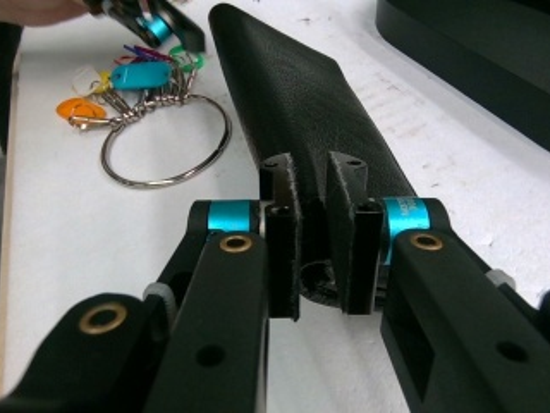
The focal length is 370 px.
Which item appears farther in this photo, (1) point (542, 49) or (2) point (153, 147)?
(1) point (542, 49)

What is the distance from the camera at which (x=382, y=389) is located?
0.140m

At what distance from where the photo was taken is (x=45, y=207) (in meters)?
0.222

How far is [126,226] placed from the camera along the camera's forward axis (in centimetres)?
20.6

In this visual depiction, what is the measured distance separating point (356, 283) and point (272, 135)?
79mm

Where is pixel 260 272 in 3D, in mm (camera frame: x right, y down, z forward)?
(-3, 12, 66)

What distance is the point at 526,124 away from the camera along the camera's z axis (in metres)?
0.216

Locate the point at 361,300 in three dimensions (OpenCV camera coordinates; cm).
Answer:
(2.1, 2.3, 9.2)

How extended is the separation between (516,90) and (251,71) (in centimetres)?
15.4

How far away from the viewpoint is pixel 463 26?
0.309 metres

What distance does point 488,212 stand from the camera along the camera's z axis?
0.187 meters

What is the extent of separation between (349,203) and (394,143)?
0.155 m

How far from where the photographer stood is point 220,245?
7.4cm

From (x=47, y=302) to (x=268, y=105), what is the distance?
0.141 meters

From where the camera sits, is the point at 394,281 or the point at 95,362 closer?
the point at 95,362

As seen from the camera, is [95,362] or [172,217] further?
[172,217]

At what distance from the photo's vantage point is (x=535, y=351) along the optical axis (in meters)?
0.049
